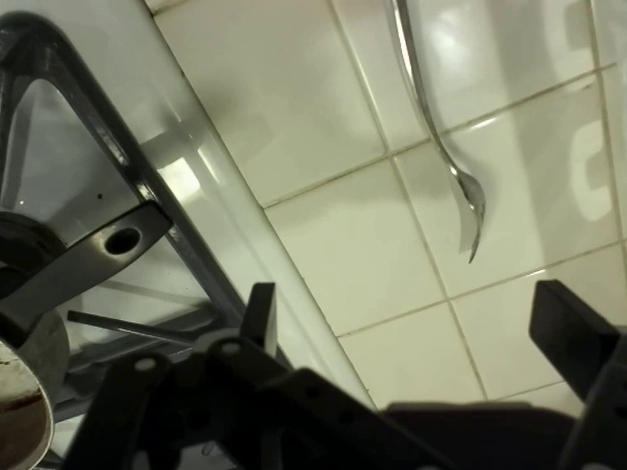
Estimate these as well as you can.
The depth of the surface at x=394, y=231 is 292 millimeters.
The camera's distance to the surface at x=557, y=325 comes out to 144 millimeters.
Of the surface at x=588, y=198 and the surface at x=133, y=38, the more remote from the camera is the surface at x=588, y=198.
